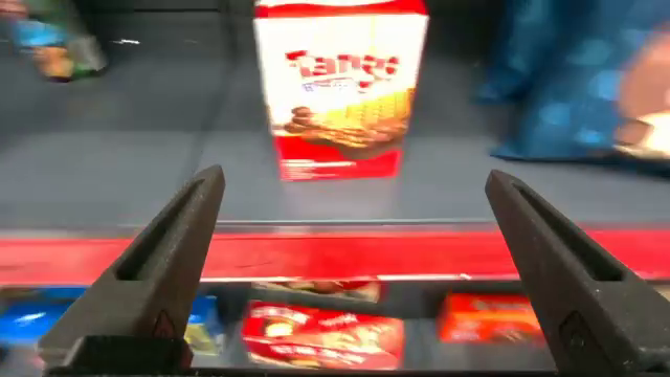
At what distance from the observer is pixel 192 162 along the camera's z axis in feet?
1.007

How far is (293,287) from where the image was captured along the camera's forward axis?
627 millimetres

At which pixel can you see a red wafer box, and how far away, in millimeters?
(339, 89), 236 millimeters

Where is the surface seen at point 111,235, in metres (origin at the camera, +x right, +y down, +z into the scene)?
(-0.167, 0.036, 0.255)

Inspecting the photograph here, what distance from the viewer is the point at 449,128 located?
1.134 ft

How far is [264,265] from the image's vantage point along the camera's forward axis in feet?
0.862

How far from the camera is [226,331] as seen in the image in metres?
0.589

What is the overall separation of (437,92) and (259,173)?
227mm

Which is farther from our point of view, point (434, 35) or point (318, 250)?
point (434, 35)

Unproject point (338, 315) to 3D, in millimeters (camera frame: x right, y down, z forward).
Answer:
(7, 191, 509)

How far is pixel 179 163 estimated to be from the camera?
0.306m

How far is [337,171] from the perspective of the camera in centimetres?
28.6

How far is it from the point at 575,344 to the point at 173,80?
0.440 metres

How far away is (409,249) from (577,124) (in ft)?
0.537

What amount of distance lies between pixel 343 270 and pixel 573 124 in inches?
8.35

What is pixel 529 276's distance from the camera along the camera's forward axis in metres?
0.097

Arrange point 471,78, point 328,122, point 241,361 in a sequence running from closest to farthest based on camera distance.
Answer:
point 328,122
point 471,78
point 241,361

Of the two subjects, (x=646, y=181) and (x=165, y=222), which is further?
(x=646, y=181)
